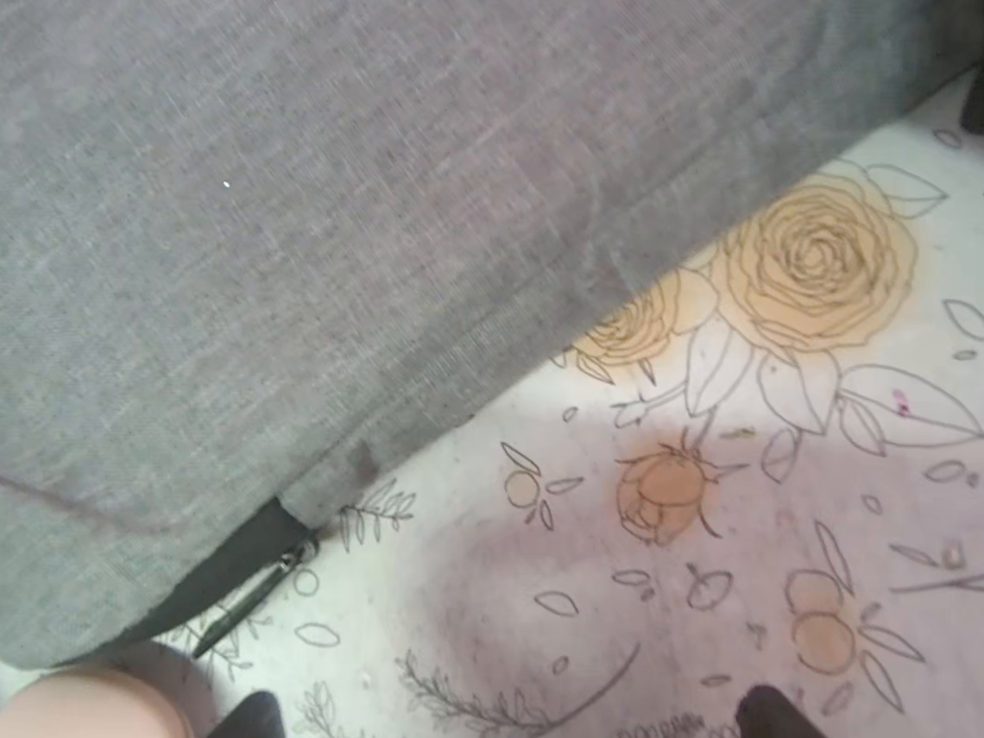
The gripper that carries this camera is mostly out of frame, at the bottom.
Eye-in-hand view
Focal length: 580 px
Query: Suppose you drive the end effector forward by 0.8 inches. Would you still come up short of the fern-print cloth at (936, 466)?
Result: Yes.
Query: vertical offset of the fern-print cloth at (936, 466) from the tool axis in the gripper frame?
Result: Up: 1.1 inches.
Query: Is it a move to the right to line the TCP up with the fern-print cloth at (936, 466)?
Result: Yes.
